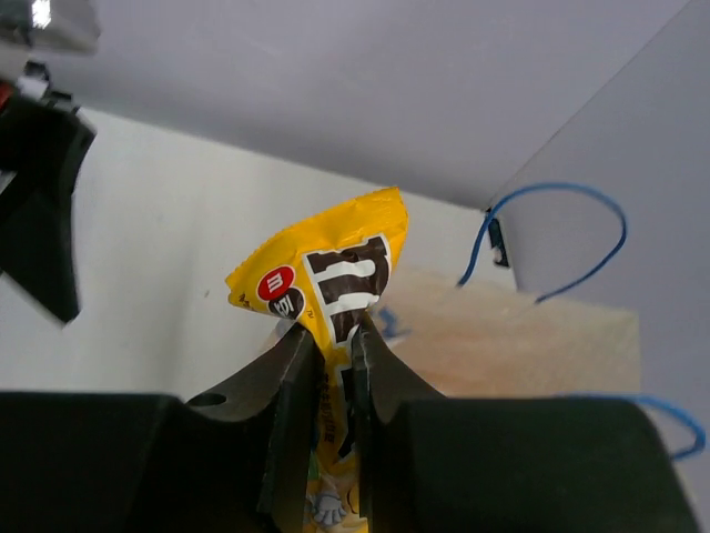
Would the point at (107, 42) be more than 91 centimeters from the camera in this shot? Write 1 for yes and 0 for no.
0
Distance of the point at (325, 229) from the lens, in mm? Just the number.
141
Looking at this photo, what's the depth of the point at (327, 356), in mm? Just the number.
120
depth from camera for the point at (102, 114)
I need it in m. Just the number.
0.597
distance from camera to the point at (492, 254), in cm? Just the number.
75.6
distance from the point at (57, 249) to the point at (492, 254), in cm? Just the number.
64.9
